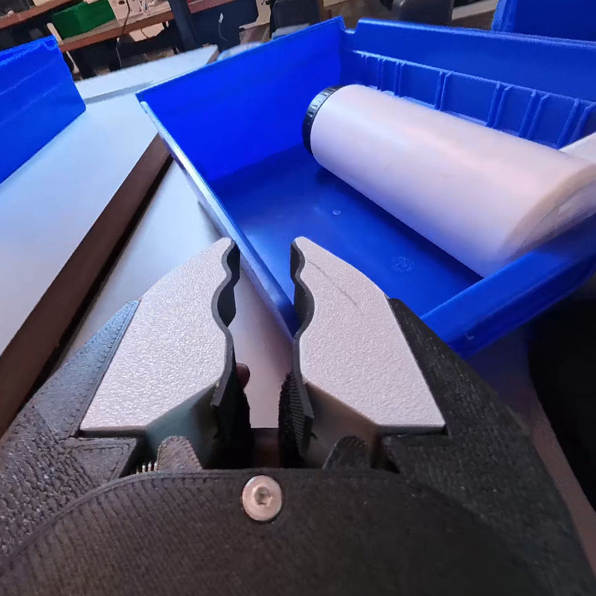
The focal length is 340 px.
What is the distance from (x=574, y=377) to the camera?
0.552ft

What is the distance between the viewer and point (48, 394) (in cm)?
6.6

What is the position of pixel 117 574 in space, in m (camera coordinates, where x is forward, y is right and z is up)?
(0.044, -0.023, -0.034)

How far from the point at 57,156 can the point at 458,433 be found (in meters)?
0.52

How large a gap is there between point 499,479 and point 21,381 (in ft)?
0.86

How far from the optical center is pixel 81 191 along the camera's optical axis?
320 mm

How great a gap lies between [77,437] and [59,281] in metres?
0.23

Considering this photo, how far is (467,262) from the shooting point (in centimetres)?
19.6

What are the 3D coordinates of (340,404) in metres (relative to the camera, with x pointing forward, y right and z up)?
(0.070, 0.008, -0.020)

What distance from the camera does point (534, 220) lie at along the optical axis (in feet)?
0.52

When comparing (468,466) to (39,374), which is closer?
(468,466)

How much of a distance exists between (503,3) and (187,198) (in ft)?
1.16

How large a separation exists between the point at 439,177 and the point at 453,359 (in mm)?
144

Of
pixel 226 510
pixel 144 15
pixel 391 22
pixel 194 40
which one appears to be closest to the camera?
pixel 226 510

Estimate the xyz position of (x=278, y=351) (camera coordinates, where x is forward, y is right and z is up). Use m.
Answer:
(0.212, -0.014, -0.031)

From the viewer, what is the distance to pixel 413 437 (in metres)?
0.07

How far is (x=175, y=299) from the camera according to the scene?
0.300 ft

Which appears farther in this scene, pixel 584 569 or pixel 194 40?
pixel 194 40

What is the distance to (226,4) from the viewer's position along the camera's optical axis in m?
1.38

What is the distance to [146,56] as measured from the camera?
5.649ft

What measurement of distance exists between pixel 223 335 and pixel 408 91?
0.925 ft

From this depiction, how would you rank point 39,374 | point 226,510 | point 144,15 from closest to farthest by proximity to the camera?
point 226,510
point 39,374
point 144,15

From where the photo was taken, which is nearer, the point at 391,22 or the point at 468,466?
the point at 468,466
